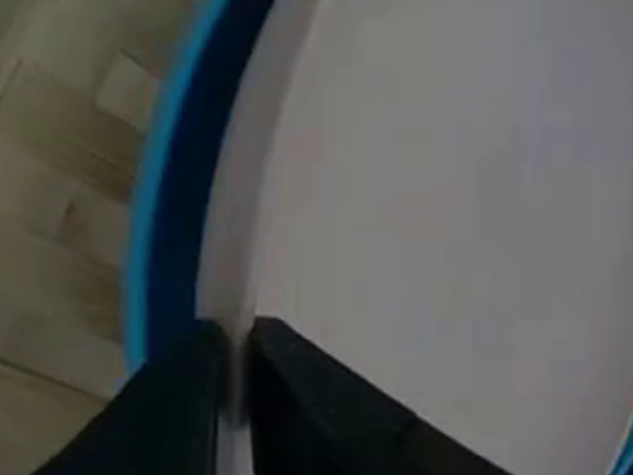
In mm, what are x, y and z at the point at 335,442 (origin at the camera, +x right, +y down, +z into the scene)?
(1, 18, 72)

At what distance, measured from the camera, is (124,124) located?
0.156 meters

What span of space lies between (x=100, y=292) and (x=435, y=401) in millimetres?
71

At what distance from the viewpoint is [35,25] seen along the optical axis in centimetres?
14.1

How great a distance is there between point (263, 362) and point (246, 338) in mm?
11

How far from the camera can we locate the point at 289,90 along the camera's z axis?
10.7cm

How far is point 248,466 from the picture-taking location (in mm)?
103

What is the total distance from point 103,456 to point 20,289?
0.309 ft

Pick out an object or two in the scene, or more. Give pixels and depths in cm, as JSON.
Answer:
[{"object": "blue plate", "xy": [175, 214], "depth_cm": 13.0}]

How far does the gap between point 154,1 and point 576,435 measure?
0.131m

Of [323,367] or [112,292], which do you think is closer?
[323,367]

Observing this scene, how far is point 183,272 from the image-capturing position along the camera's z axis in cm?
13.2

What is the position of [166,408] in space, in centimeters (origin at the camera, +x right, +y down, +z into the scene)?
(-1.4, 1.6, 7.4)

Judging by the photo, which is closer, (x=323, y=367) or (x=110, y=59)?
(x=323, y=367)

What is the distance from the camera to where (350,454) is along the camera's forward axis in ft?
0.227

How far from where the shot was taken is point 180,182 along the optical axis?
0.130 m

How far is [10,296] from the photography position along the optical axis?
0.148m
